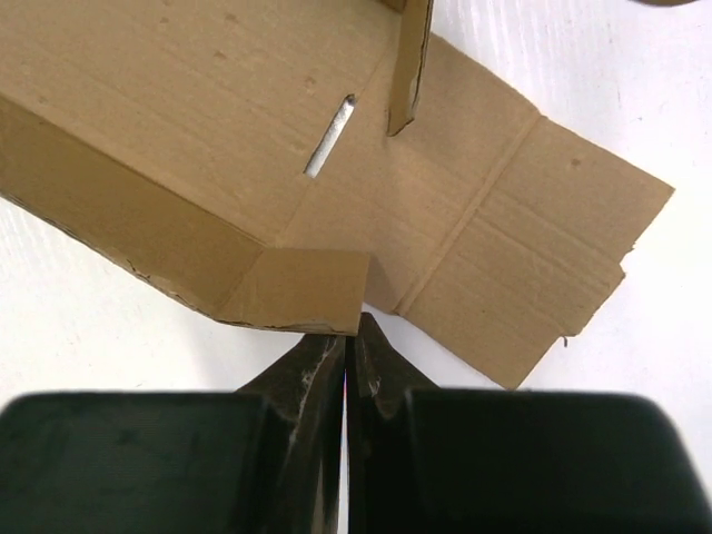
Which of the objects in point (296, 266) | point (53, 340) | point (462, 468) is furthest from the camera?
point (53, 340)

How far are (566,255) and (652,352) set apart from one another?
0.061 m

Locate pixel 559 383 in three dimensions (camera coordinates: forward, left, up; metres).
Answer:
(0.178, -0.085, -0.049)

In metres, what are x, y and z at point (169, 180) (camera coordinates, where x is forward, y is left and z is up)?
(0.151, 0.064, 0.029)

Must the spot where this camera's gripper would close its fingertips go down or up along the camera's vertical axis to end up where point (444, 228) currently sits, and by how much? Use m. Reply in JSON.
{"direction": "up", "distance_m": 0.031}

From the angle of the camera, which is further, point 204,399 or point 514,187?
point 514,187

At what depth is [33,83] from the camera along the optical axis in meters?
0.143

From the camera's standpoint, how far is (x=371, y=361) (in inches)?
3.66

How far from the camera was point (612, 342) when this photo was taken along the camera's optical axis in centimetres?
17.5

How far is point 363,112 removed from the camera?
150 millimetres

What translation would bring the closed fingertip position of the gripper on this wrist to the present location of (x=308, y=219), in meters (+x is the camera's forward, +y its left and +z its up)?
(0.007, 0.013, 0.034)

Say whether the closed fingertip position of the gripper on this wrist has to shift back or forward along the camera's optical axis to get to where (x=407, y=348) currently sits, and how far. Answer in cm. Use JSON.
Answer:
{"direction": "forward", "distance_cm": 2.2}

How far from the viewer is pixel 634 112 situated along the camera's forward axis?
0.155m

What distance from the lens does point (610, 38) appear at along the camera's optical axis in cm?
14.9

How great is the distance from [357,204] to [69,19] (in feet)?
0.365

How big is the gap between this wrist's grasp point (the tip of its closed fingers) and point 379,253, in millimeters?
27

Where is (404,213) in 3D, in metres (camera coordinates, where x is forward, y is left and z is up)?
(0.156, -0.018, 0.018)

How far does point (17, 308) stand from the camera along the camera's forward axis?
0.164 m

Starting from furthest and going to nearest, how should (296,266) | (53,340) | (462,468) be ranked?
(53,340)
(296,266)
(462,468)

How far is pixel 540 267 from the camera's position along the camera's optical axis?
0.524ft

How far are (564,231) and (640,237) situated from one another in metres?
0.034

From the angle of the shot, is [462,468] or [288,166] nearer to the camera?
[462,468]

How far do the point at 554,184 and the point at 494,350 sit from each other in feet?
0.217

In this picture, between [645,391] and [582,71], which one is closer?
[582,71]

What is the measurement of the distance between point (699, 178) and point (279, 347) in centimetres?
17.1

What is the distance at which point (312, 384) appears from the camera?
81 mm

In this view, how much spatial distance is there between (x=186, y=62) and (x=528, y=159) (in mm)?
121
